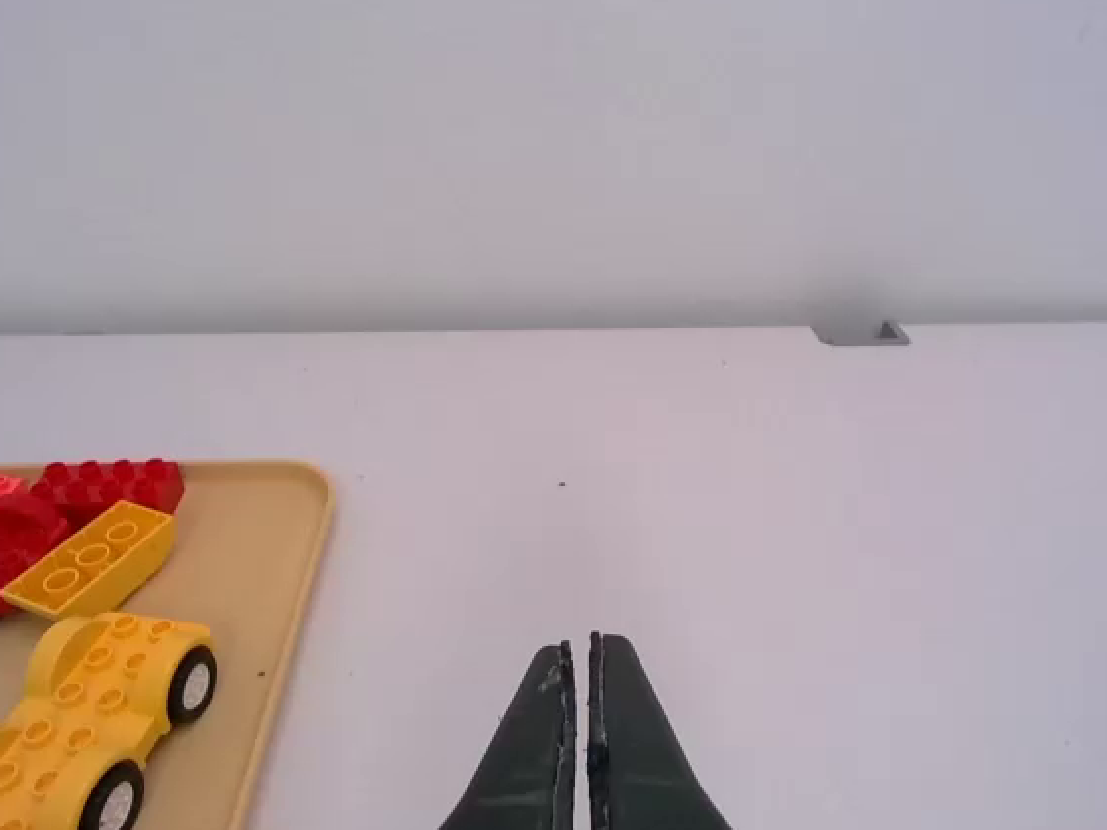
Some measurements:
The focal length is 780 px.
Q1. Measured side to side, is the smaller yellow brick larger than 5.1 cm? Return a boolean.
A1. False

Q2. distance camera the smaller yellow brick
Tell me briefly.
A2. Approximately 33.3 cm.

